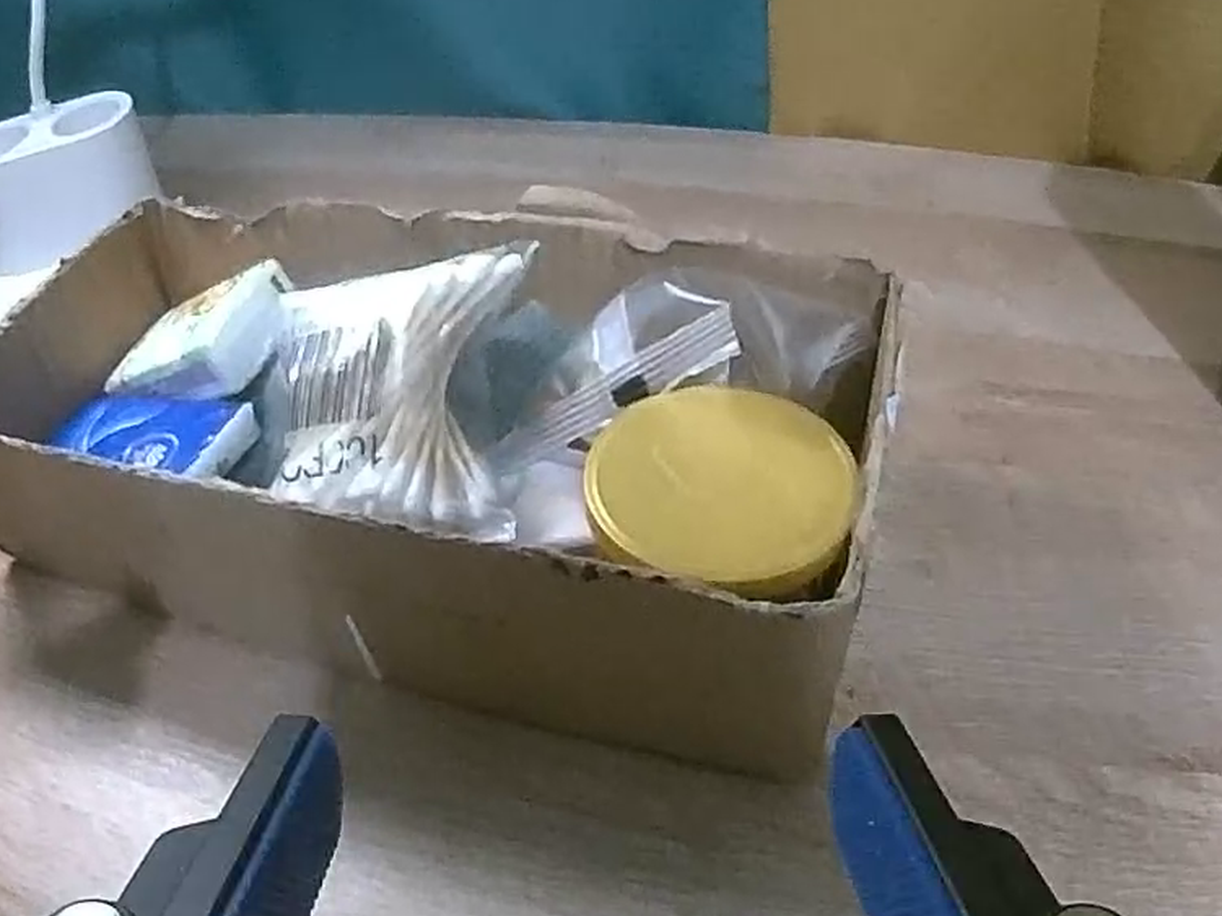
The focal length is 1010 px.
Q1. Can you estimate how wide the yellow lid actually is? [centimeters] Roughly is fine. Answer in JSON.
A1. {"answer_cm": 6}

Q2. I'm wondering how far the cardboard box at (x=558, y=640) is from the yellow lid at (x=721, y=485). [centimeters] Roughly is fine. Answer in JSON.
A2. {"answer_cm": 5}

